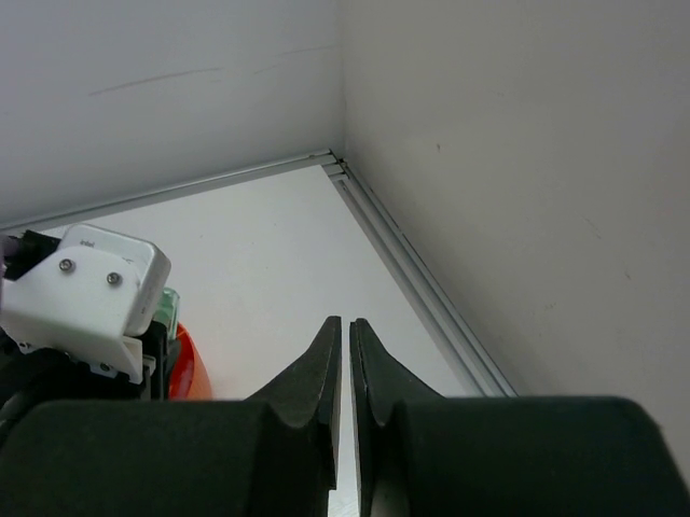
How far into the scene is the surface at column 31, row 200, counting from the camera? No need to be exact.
616 millimetres
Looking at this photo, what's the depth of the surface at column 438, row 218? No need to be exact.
544 millimetres
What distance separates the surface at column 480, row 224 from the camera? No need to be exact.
465 millimetres
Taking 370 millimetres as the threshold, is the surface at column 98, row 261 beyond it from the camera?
no
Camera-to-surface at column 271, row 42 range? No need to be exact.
605 millimetres
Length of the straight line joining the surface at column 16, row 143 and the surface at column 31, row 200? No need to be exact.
92 millimetres
